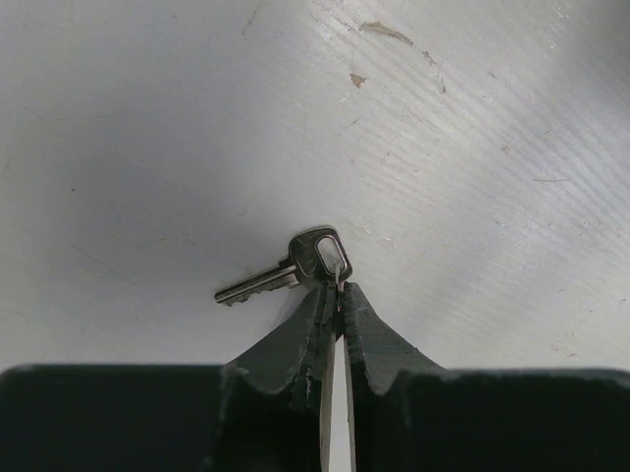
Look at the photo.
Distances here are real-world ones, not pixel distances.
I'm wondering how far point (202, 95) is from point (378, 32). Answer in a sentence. Measured point to point, point (378, 32) and point (202, 95) are 5.8 cm apart.
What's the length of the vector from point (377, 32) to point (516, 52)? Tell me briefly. The 3D distance between point (377, 32) and point (516, 52) comes to 4.8 cm.
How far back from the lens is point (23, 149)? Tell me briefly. Point (23, 149) lies at roughly 13.6 cm from the camera.
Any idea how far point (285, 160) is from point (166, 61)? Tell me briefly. The estimated distance from point (166, 61) to point (285, 160) is 4.6 cm.
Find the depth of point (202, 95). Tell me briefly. By my estimate, point (202, 95) is 13.4 cm from the camera.
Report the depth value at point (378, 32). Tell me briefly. The distance between the lens and point (378, 32) is 13.1 cm.
